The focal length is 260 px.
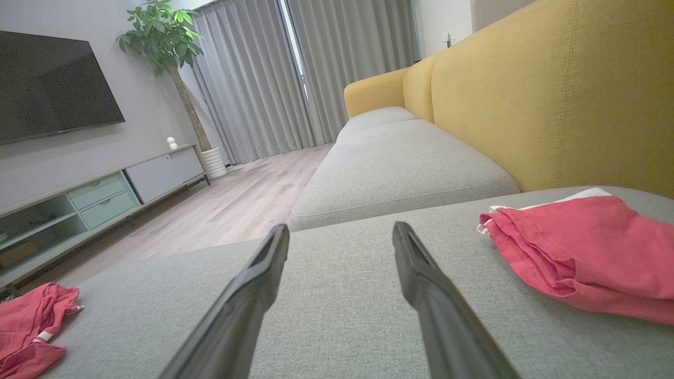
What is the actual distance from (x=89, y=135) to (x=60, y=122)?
0.27 metres

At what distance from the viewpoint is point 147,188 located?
7.113 ft

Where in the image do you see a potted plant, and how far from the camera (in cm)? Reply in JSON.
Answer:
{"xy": [164, 31], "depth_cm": 257.5}

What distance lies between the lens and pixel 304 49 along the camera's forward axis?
126.91 inches

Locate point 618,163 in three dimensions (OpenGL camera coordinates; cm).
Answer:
(51.5, 8.7, -45.2)

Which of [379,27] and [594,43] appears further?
[379,27]

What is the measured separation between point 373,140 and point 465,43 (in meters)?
0.47

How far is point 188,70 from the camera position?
11.156 ft

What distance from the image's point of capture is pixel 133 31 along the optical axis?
8.221ft

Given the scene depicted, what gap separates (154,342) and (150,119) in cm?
320.5

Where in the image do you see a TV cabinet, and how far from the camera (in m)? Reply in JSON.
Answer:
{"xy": [100, 195], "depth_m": 1.819}

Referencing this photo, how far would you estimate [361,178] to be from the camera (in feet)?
2.30

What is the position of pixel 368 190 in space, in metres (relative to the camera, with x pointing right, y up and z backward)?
(0.076, 0.051, -0.641)

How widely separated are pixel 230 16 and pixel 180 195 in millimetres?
2295

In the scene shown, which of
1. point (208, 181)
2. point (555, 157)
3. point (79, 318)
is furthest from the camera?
point (208, 181)

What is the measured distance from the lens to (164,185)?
2.34 metres

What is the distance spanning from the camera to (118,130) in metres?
2.35

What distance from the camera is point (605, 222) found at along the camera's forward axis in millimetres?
245

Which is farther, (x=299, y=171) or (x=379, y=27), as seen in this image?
(x=379, y=27)
